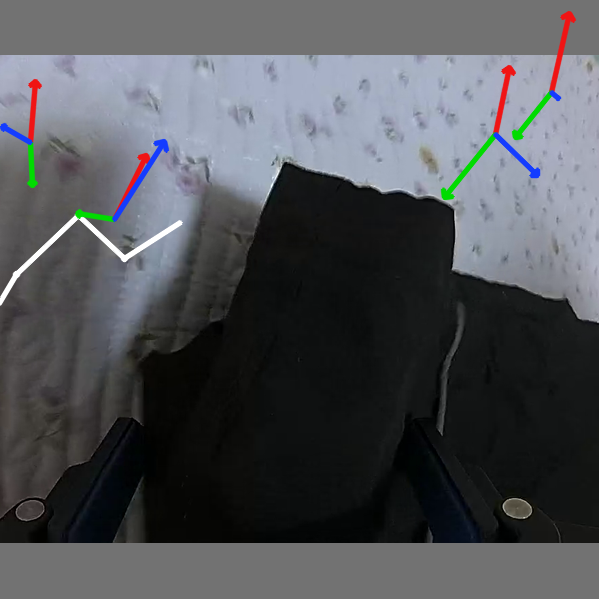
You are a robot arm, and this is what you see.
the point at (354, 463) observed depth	4.3in
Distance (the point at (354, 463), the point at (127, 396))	2.9in
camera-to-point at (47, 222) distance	4.6in
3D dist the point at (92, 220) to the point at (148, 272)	1.0in
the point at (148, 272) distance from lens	5.3in
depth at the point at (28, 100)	4.5in
